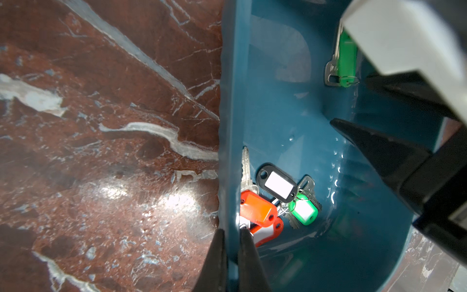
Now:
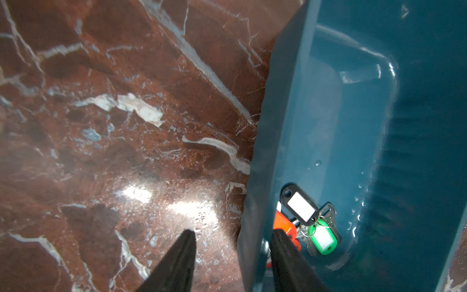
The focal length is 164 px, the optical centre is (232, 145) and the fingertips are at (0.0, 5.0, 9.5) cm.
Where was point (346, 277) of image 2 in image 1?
[327, 240]
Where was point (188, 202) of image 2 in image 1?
[126, 202]
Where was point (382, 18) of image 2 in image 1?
out of view
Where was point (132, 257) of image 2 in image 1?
[67, 276]
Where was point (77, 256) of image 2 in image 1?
out of view
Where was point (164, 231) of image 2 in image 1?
[103, 240]
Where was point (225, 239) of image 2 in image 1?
[182, 233]
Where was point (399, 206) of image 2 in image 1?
[371, 168]
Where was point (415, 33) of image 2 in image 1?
out of view
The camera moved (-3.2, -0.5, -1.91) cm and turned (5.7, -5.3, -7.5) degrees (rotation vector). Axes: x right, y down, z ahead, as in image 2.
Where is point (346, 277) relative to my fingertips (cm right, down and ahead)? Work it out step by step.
In image 1: (327, 240)
Lens distortion: small
Corrected for the turn = (327, 240) rotated by (-5.7, 5.3, 7.5) degrees = (340, 285)
Disparity in y = 285 − 277 = 8 px, too small to triangulate
Depth ≈ 16.9 cm
Right of the camera ≈ 11.8 cm
Down from the camera ≈ 12.8 cm
From the fingertips = (right, down, depth) − fingertips = (11.8, 12.8, 16.9) − (0.0, 5.0, 9.5) = (11.8, 7.8, 7.4) cm
Between the fingers? no
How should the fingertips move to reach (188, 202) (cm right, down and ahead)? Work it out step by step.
In image 1: (126, 202)
Lens distortion: small
Corrected for the turn = (126, 202) rotated by (-5.7, 5.3, 7.5) degrees = (136, 204)
Disparity in x = 136 − 188 = -52 px
Pixels from centre = 136 − 232 = -96 px
Depth = (focal length × move right − pixels from centre × move ahead) / disparity = (164 × (-3.2) − (-96) × (-1.91)) / (-52) = (-524.8 − 183.36) / (-52) = -708.16 / (-52) = 13.6 cm
Right of the camera ≈ -3.7 cm
Down from the camera ≈ 4.4 cm
From the fingertips = (right, down, depth) − fingertips = (-3.7, 4.4, 13.6) − (0.0, 5.0, 9.5) = (-3.7, -0.6, 4.1) cm
Between the fingers? no
